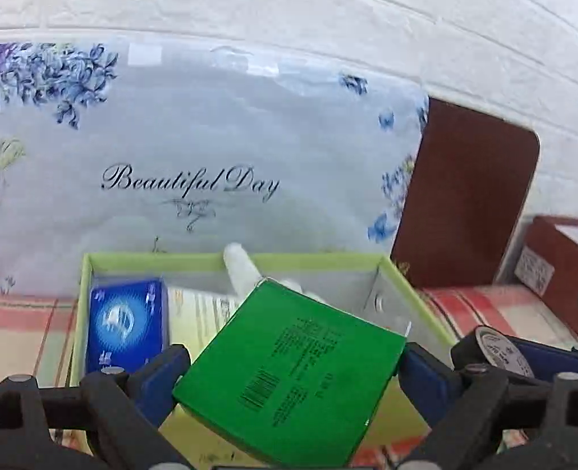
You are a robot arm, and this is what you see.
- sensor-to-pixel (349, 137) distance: 413 millimeters
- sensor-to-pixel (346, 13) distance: 373 millimeters
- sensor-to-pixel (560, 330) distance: 487 millimeters
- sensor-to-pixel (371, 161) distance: 432 millimeters
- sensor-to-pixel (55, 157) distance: 336 millimeters
